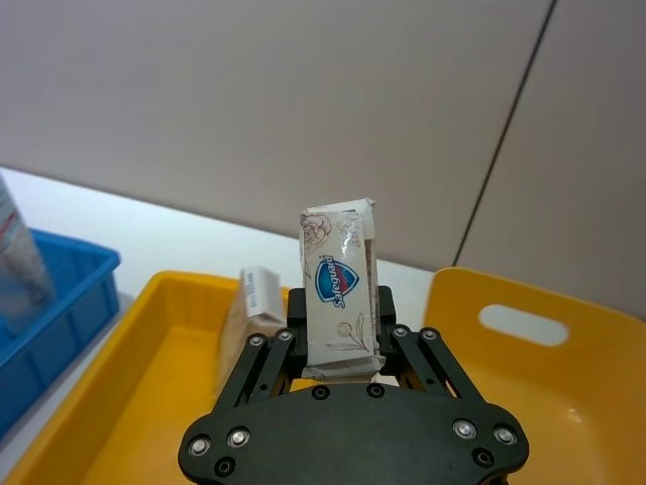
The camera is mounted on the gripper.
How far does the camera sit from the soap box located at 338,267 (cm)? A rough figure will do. It's about 15 centimeters away.
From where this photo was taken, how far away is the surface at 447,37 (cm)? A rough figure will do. I'd say 40 centimeters.
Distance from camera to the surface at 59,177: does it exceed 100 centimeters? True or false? false
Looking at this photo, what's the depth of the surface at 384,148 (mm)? Approximately 481 millimeters.
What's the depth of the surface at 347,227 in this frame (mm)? Its depth is about 147 millimeters.
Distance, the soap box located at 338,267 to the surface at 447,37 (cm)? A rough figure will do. Just about 35 centimeters.
